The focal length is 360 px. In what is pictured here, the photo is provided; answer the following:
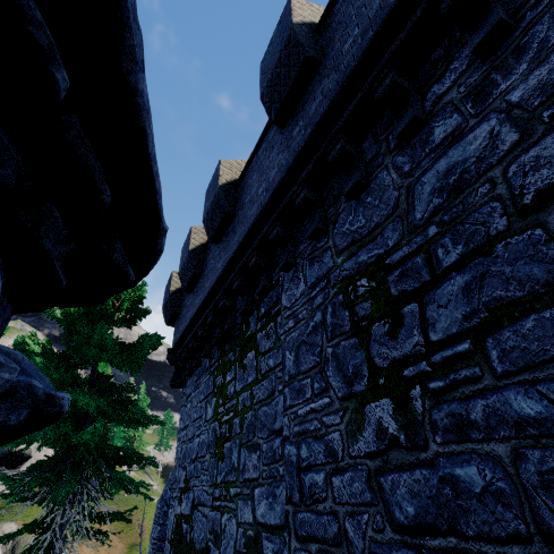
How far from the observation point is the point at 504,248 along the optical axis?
9.64 ft

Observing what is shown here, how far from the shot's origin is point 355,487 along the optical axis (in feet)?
12.4

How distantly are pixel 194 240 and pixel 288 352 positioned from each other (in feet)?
23.0

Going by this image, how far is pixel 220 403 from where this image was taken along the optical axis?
27.7ft

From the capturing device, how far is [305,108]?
624cm

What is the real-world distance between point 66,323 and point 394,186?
1216 cm

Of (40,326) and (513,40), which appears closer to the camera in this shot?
(513,40)

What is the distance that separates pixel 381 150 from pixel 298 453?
4.21 m

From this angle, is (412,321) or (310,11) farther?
(310,11)

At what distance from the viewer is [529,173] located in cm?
291

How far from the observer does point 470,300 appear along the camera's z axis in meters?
3.09

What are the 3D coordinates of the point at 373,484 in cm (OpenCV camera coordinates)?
(96, 208, 357)

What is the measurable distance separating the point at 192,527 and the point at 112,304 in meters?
8.37

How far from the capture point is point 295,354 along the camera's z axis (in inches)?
223

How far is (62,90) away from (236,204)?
21.1 feet

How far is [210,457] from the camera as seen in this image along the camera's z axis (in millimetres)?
8265

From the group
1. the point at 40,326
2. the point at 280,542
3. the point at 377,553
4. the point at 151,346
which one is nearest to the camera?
the point at 377,553

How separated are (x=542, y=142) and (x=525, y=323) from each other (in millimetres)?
1398

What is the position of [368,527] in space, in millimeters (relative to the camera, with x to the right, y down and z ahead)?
(896, 2464, 3489)

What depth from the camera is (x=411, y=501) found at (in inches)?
123

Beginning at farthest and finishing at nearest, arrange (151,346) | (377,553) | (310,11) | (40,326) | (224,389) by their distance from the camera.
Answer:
(40,326) → (151,346) → (224,389) → (310,11) → (377,553)

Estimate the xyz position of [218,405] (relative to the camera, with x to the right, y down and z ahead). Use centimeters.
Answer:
(-144, 310, 858)

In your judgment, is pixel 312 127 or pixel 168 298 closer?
pixel 312 127
